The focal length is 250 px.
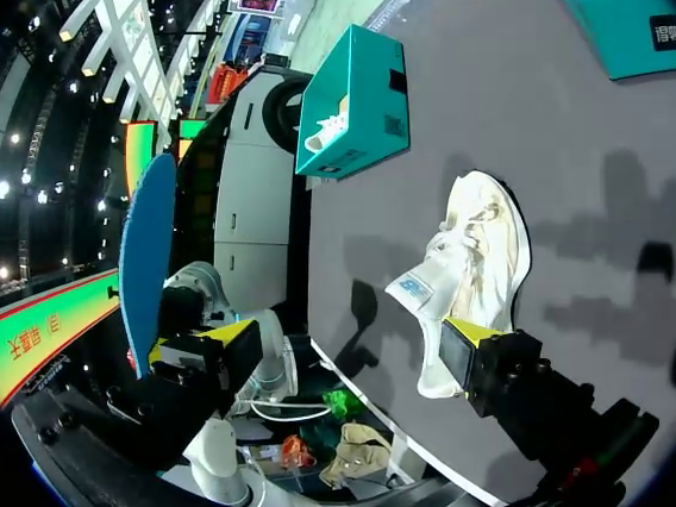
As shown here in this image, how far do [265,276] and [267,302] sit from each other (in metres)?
0.287

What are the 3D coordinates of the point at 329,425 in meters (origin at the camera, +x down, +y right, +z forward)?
(1.809, -0.116, 2.195)

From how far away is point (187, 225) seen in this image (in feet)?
7.635

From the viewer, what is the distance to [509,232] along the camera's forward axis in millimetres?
236

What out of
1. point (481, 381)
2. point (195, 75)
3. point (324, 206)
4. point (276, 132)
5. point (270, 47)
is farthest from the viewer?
point (195, 75)

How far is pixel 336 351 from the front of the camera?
809 mm

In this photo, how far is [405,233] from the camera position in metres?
0.481

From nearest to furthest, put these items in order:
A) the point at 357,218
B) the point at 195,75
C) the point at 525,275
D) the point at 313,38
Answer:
the point at 525,275 < the point at 357,218 < the point at 313,38 < the point at 195,75

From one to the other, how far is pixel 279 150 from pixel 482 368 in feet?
9.274

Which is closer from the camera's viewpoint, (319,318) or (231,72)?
(319,318)

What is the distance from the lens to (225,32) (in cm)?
474.1

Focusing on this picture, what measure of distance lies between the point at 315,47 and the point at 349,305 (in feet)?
15.223

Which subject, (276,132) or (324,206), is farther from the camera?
(276,132)

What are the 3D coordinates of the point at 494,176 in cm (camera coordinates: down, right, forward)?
(-10.2, 21.5, 28.7)

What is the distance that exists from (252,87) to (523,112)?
9.825ft

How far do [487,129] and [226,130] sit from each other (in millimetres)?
2715

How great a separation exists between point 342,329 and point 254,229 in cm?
201.4

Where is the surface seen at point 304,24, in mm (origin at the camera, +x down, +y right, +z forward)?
(-5254, -888, 3998)

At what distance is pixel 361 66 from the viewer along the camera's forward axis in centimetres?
39.8

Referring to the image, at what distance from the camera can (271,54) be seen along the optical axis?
169.42 inches

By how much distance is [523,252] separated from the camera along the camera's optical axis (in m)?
0.238

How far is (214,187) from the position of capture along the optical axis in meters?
2.407

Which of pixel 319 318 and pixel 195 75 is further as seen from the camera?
pixel 195 75
